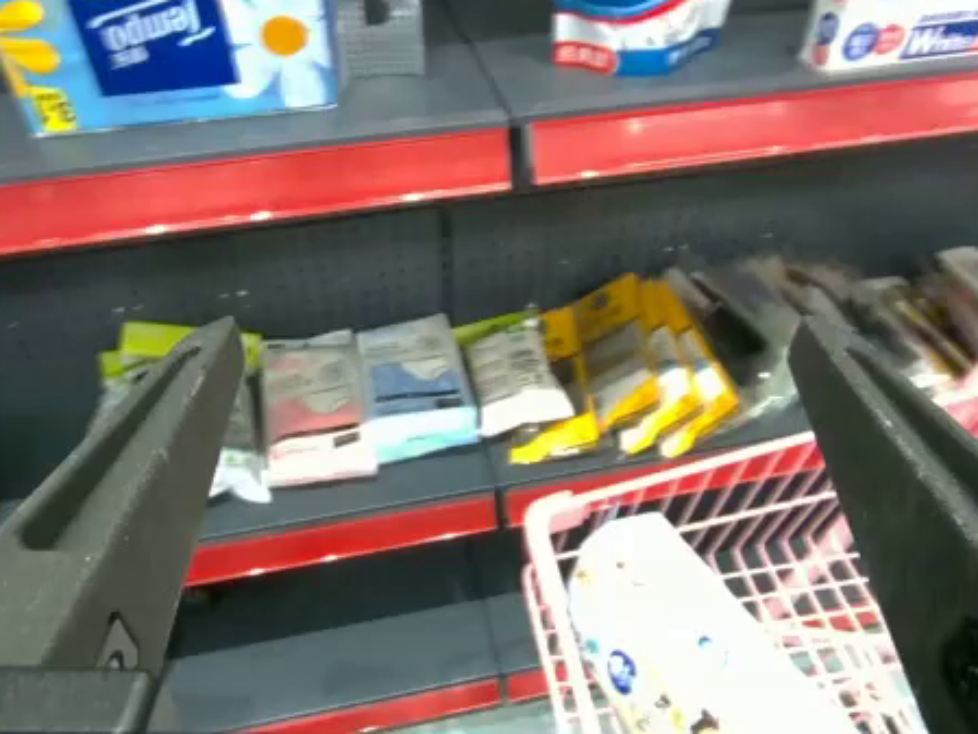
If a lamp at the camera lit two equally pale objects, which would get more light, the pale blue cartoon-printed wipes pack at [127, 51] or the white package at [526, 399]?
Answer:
The pale blue cartoon-printed wipes pack.
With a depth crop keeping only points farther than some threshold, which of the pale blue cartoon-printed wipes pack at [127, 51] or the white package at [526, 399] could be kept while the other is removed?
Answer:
The white package.
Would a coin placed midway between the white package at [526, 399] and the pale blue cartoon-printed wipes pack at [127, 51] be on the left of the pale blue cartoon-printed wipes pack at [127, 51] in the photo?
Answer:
No.
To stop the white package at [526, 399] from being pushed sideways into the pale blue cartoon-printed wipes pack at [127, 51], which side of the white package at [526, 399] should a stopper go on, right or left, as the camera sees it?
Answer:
Left.
